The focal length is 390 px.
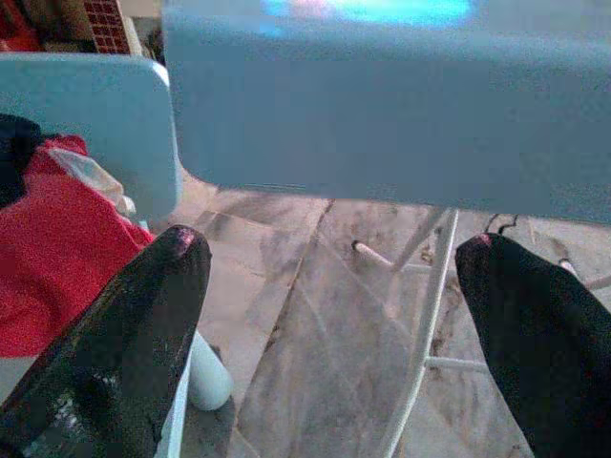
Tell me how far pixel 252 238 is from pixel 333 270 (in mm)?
255

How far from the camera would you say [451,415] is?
2.496ft

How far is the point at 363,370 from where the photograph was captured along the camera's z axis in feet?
2.716

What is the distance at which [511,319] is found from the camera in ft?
0.263

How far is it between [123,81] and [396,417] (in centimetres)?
66.6

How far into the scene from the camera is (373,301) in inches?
37.67

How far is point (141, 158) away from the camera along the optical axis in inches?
16.39

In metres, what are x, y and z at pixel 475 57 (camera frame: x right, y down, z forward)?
(0.034, -0.034, 0.077)

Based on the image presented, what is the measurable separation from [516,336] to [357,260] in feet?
3.229

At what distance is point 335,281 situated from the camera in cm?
100.0

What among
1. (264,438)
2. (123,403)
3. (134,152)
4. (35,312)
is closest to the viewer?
(123,403)

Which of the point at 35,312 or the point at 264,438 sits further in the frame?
the point at 264,438

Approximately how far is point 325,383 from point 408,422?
0.177 meters

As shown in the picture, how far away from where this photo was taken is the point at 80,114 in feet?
1.270

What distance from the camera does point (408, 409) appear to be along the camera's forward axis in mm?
684

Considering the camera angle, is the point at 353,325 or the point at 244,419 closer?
the point at 244,419

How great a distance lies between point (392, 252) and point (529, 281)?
1.017 m

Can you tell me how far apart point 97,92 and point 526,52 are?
40.3 cm

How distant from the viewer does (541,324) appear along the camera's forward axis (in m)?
0.070

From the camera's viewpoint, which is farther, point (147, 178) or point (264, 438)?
point (264, 438)

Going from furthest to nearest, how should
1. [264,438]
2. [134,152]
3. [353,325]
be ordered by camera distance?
[353,325] → [264,438] → [134,152]

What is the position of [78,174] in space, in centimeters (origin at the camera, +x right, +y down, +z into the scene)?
(-15.4, -3.5, 26.0)

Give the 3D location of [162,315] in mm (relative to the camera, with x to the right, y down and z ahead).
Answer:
(-27, 17, 73)
